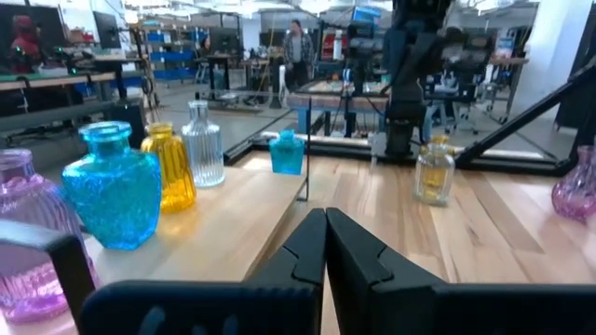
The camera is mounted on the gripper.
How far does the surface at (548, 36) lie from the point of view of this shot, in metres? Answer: 3.67
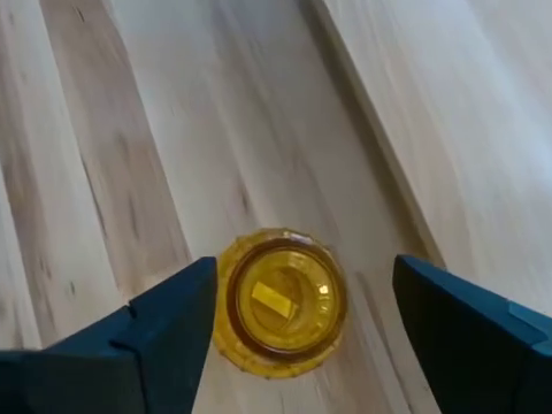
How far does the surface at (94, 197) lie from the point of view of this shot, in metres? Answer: 0.22
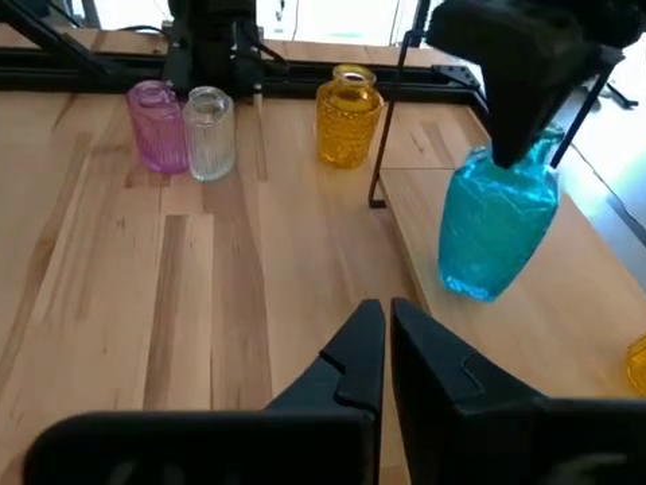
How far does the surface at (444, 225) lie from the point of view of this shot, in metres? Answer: 0.31
